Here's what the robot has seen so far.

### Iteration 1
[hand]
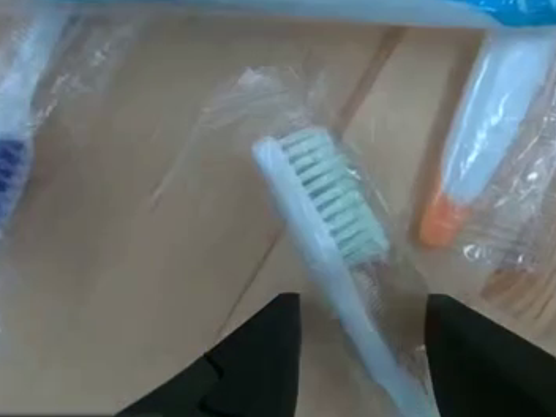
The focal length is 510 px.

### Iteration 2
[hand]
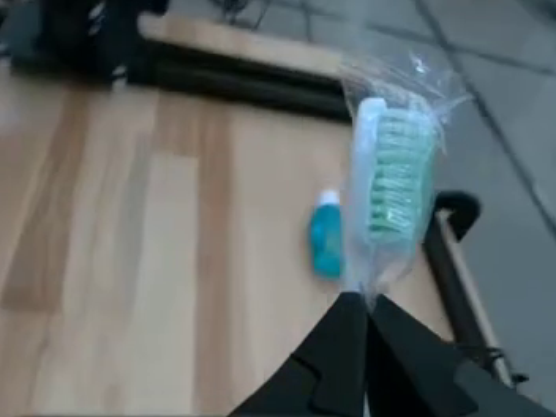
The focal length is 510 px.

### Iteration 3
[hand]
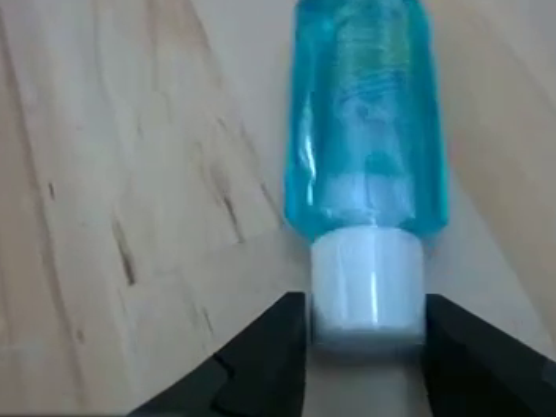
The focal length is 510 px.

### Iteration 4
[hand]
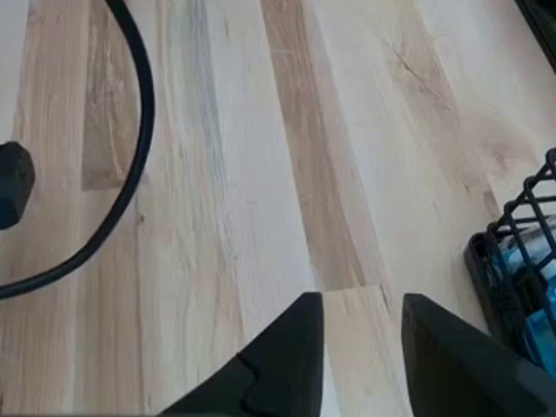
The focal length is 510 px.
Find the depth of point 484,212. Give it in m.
0.329m.
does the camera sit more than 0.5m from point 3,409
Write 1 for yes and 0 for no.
0
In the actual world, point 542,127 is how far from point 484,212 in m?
0.098m.
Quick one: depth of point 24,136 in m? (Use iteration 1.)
0.106m.
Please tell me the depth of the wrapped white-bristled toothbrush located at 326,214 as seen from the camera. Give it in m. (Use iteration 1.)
0.104m.
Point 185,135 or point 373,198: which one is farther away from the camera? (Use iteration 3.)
Point 185,135.
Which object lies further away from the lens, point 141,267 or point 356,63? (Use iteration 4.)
Point 356,63.
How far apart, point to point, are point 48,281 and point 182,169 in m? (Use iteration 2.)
0.167m.
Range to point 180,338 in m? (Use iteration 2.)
0.375m.
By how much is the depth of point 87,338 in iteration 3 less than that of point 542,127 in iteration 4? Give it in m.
0.256m.
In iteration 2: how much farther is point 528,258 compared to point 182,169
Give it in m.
1.422m.
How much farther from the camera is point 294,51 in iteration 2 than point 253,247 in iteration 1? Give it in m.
0.585m.
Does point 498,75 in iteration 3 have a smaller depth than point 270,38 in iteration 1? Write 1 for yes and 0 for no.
0
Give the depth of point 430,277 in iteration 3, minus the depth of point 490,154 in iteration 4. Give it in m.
-0.241m.
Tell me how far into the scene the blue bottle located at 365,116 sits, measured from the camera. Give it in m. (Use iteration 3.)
0.105m.
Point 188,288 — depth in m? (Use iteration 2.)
0.407m.
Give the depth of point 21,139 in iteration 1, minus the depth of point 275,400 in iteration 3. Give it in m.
0.038m.
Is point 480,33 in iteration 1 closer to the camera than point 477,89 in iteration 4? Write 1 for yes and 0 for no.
1
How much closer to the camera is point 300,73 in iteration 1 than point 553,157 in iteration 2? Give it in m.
2.425m.
